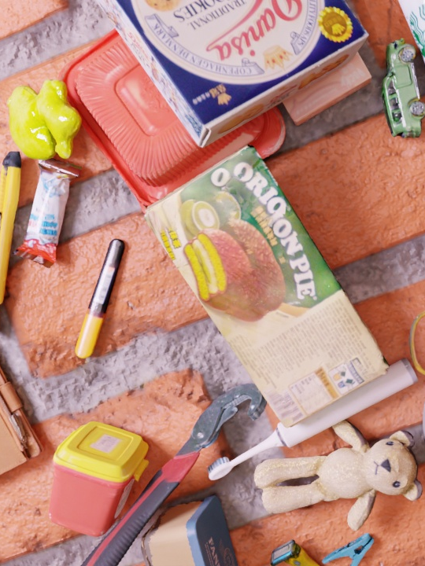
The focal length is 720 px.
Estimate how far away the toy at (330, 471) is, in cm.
68.4
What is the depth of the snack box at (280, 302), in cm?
65.7
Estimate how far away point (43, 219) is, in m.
0.697
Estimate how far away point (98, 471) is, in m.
0.652
